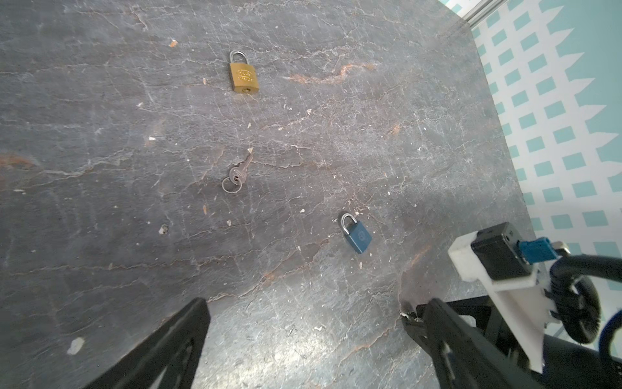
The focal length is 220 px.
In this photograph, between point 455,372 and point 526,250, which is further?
point 526,250

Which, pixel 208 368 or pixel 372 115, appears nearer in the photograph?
pixel 208 368

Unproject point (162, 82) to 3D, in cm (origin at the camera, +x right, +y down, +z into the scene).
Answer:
(-13.1, -8.5, 18.7)

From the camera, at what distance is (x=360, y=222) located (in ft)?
0.804

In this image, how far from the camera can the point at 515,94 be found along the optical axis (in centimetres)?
57.6

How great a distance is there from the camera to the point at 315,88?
10.73 inches

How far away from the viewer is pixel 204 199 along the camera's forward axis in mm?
181

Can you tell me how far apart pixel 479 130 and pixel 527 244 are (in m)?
0.424

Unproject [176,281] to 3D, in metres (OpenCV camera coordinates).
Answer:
(-0.102, 0.064, 0.159)

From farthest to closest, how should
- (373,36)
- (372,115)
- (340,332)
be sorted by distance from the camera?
1. (373,36)
2. (372,115)
3. (340,332)

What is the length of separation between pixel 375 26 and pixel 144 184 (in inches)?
16.03

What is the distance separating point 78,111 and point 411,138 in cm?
37.9

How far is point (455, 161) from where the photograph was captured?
15.77 inches

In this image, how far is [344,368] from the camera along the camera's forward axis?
206 millimetres

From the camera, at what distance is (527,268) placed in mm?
155

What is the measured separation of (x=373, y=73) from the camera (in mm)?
340

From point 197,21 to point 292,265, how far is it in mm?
243

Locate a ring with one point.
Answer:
[237,173]

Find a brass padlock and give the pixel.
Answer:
[244,76]
